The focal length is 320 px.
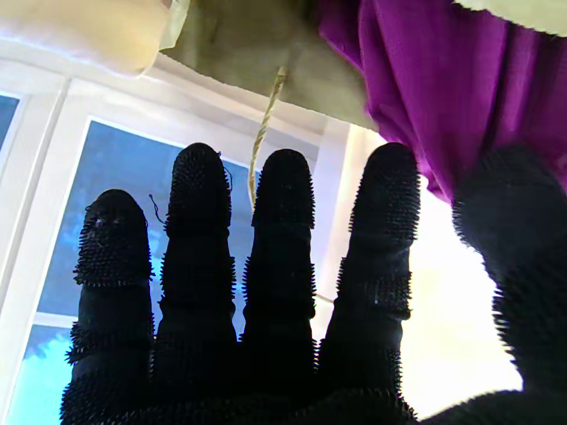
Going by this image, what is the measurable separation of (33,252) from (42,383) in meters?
0.129

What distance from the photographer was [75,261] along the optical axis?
30.8 cm

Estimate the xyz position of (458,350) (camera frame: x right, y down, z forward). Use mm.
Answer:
(221, 176, 419)

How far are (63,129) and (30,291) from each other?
160mm

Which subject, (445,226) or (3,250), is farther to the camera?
(445,226)

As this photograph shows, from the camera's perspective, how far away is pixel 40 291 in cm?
29.6

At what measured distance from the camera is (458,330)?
1.384ft

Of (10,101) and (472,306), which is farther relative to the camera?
(472,306)

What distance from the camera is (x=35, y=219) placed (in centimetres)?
29.4

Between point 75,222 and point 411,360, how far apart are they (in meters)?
0.412

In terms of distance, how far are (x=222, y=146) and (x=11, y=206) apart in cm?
20.8

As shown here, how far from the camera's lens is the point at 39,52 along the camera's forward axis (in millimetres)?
298

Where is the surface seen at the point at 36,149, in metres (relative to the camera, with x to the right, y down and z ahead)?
(-0.236, -0.060, 0.295)

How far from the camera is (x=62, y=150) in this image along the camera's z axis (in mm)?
303

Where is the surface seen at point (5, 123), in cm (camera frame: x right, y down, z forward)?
(-26.1, -8.4, 28.7)

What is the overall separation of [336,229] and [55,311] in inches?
11.89

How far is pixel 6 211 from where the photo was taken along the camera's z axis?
0.938 ft

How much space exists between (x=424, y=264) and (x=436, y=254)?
0.066 feet

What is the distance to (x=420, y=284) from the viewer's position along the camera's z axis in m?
0.410

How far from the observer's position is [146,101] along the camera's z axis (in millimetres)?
326

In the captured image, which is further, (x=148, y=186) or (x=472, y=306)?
(x=472, y=306)
